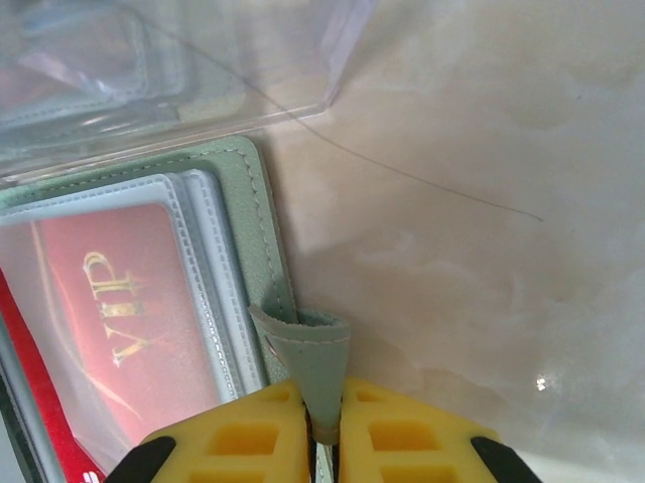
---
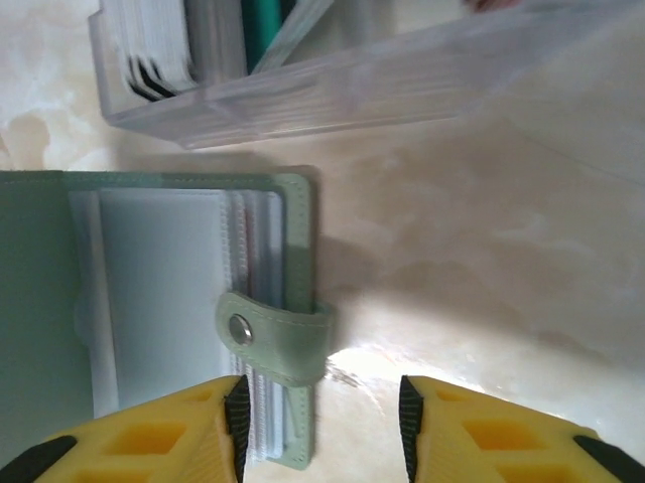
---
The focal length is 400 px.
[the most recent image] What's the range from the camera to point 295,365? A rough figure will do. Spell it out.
Eleven centimetres

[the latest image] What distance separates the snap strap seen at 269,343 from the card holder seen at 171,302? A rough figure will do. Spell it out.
Four centimetres

